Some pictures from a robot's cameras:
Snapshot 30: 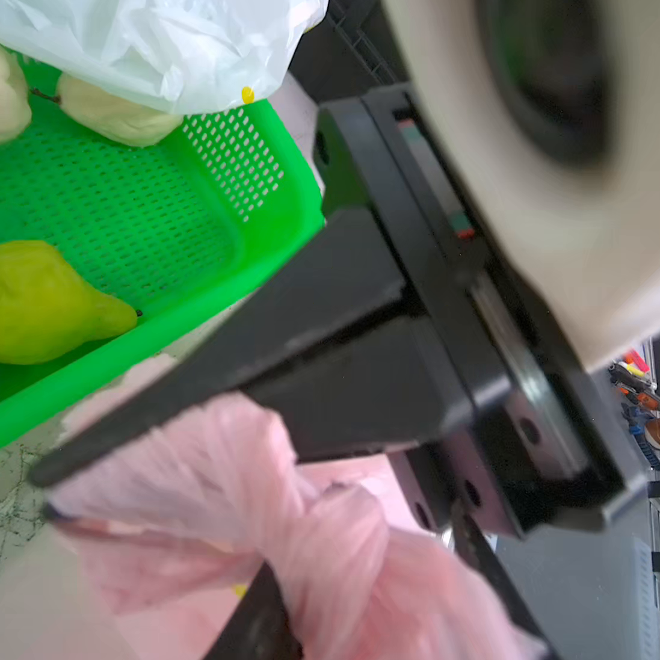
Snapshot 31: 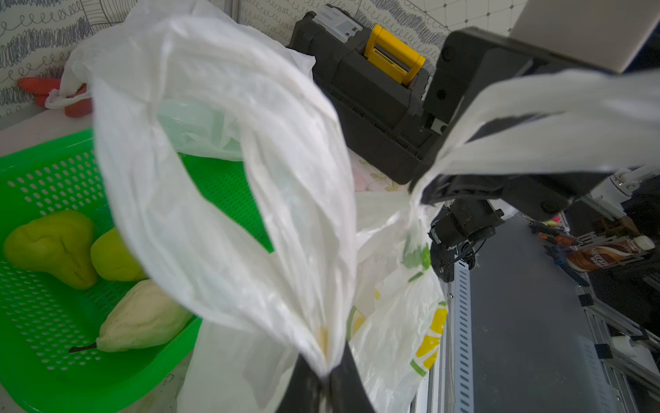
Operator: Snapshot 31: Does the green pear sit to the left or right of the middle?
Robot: Left.
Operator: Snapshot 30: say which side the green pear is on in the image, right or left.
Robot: Left.
